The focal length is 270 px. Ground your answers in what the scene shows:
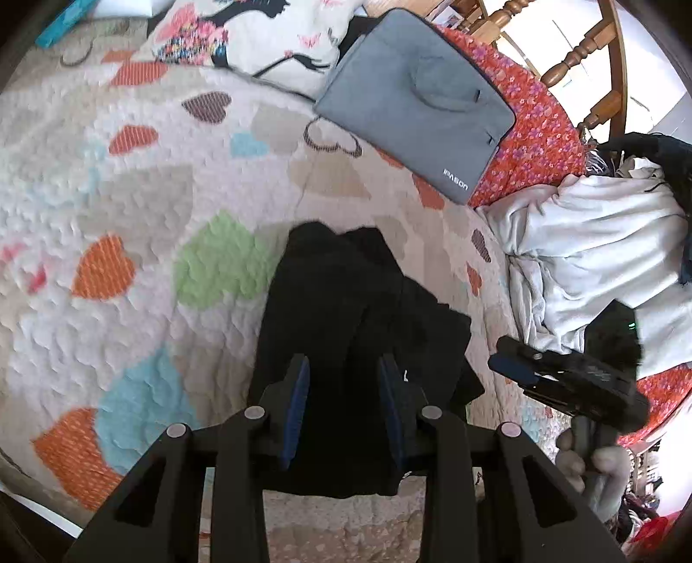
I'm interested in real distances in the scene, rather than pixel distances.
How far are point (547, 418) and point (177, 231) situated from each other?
0.685 m

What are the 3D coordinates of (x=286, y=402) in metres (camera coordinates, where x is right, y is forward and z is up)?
(-0.020, 0.083, -0.038)

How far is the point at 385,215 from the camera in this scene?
349mm

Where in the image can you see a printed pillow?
(259, 34)

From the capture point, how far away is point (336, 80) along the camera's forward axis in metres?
0.349

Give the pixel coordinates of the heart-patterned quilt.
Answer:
[129, 208]

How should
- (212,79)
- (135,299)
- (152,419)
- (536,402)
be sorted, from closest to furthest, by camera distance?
(152,419), (135,299), (212,79), (536,402)

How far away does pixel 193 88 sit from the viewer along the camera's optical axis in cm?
25.9

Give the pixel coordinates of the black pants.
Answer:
[346, 312]

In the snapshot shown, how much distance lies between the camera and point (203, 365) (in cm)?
16.0

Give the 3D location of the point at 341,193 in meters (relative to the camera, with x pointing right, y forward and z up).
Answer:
(-0.004, 0.319, 0.122)

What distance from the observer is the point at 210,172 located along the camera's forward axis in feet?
0.775

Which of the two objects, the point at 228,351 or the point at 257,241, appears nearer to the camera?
the point at 228,351

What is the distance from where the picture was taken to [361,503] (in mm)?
168

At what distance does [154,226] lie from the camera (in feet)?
0.589

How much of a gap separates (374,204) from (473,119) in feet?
1.115

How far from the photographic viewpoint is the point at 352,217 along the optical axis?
0.310 metres

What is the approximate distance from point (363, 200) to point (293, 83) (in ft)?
0.849

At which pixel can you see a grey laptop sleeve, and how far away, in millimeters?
[414, 103], 392 millimeters

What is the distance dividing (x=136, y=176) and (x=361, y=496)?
356 millimetres

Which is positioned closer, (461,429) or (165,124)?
(461,429)
